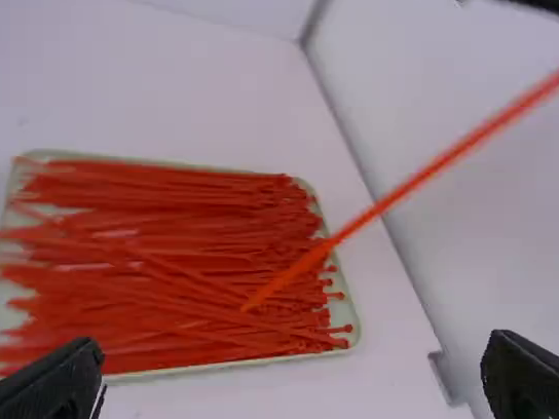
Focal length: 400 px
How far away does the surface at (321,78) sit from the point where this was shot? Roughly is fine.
86 cm.
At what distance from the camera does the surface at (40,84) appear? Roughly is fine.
54 cm.
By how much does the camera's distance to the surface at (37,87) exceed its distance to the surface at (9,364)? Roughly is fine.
20 cm.
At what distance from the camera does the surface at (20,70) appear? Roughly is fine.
54 cm.
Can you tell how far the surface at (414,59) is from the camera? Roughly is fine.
62 cm.
